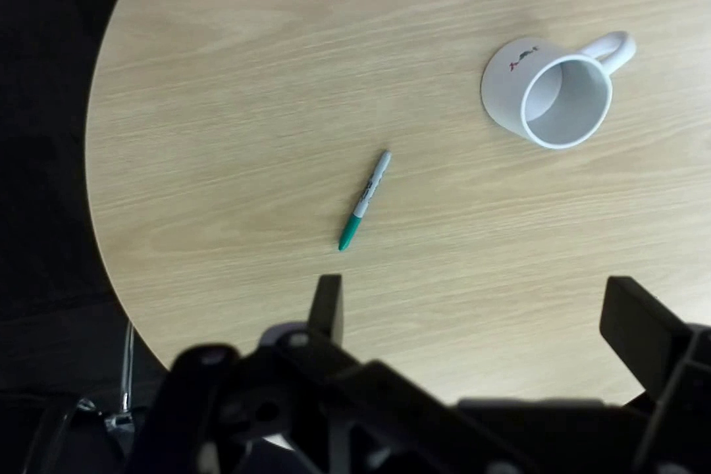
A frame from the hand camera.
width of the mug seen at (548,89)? 12.9 cm.
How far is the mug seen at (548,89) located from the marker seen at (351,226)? 26.6 cm.
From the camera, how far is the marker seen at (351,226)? 56.9 cm.
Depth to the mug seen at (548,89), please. 52.8 cm.
